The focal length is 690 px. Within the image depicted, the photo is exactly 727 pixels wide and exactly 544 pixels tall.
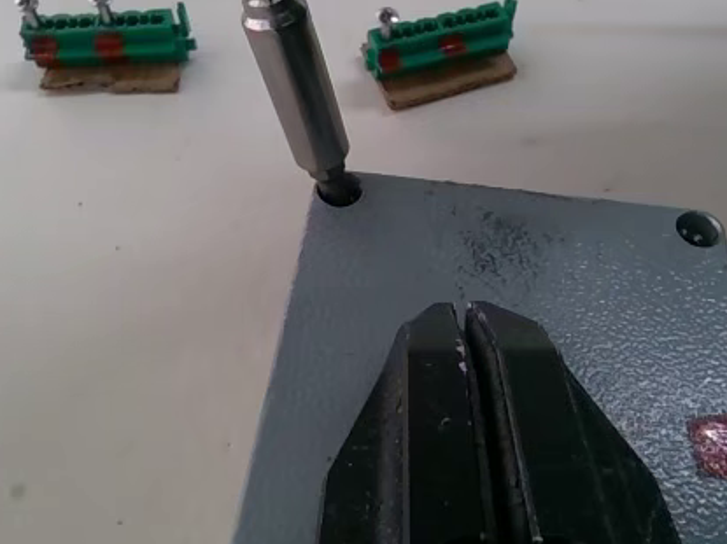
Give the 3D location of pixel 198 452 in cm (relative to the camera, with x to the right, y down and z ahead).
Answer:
(-3.5, 3.9, 15.1)

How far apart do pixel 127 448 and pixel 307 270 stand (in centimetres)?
7.2

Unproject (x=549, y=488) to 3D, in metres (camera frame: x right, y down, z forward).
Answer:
(0.017, 0.020, 0.062)

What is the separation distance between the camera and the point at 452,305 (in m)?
0.104

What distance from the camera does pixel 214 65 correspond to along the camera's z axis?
0.227 m

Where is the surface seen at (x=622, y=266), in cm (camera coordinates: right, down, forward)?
(4.2, -0.1, 10.9)

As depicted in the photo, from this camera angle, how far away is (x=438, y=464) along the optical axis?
0.066 m

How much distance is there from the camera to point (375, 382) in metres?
0.098

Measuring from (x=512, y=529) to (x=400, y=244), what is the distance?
0.057 meters

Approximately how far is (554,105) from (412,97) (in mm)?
46

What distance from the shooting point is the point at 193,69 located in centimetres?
22.6

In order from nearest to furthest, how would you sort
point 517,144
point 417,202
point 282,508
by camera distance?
point 282,508 < point 417,202 < point 517,144

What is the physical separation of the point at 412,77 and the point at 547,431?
0.529 feet

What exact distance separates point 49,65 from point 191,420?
0.415 ft

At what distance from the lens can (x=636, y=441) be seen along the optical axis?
93 mm

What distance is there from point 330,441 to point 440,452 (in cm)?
2.8

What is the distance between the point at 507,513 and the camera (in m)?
0.063

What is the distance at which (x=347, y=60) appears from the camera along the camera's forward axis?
22.2cm

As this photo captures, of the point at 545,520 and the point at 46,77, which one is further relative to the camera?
the point at 46,77

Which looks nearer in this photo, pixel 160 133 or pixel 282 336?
pixel 282 336

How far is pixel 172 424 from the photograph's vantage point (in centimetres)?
15.5

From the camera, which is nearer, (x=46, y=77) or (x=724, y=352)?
(x=724, y=352)

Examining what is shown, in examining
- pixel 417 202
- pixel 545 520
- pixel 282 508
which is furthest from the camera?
pixel 417 202
